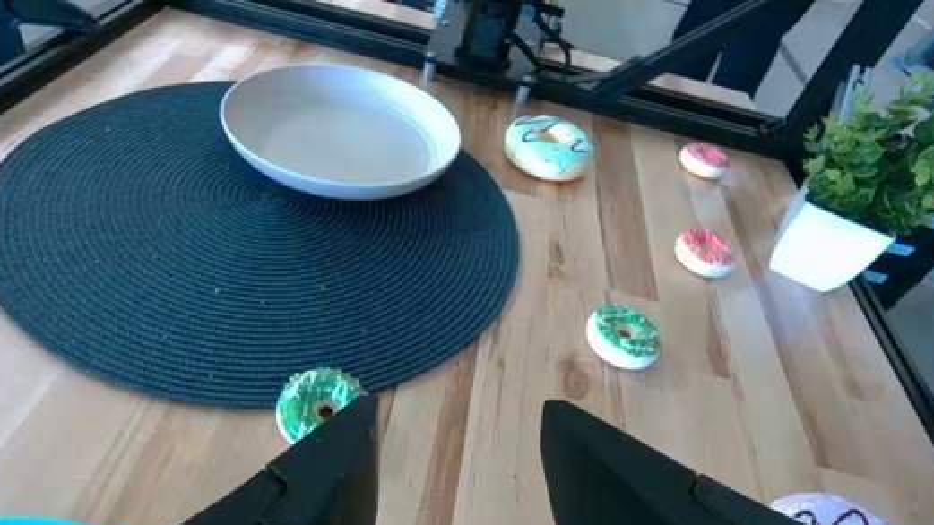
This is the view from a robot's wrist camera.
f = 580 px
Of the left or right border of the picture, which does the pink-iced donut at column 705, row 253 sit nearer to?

right

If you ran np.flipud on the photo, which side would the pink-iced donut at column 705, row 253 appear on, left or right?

right

